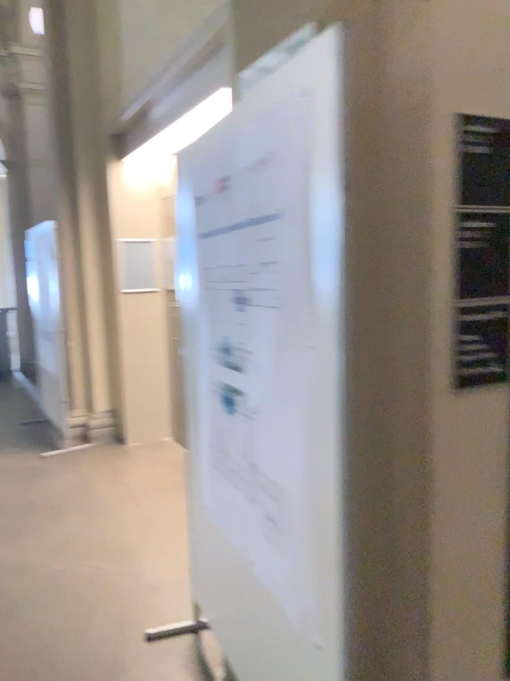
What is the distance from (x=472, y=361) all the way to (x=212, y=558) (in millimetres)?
1232

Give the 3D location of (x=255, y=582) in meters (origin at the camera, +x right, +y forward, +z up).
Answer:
(0.00, 1.66, -0.72)

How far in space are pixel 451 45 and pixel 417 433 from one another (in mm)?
906

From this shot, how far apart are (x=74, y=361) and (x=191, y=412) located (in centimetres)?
301

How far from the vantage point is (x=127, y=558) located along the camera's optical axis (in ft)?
9.71

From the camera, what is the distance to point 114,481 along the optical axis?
4.08 m

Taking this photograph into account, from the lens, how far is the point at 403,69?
133 cm

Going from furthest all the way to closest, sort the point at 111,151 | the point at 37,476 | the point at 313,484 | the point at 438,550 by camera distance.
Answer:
the point at 111,151, the point at 37,476, the point at 438,550, the point at 313,484

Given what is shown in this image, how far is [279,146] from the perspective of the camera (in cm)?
131

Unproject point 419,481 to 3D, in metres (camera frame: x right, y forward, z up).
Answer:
(0.41, 1.42, -0.36)

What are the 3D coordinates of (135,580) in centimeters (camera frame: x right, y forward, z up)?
(-59, 275, -117)

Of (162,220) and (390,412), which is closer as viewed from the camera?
(390,412)

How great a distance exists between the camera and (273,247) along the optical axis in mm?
1383

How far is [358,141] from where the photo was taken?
1.40 metres

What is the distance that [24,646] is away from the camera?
229 centimetres

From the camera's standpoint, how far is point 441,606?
1421 mm

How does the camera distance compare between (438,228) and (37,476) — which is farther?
(37,476)

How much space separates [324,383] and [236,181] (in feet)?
2.26

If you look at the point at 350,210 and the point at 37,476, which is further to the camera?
the point at 37,476

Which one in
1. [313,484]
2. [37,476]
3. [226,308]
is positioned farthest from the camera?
[37,476]

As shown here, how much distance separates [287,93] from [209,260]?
0.70 m

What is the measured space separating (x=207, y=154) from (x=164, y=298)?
321 centimetres

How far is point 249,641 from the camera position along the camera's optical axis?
5.74 ft
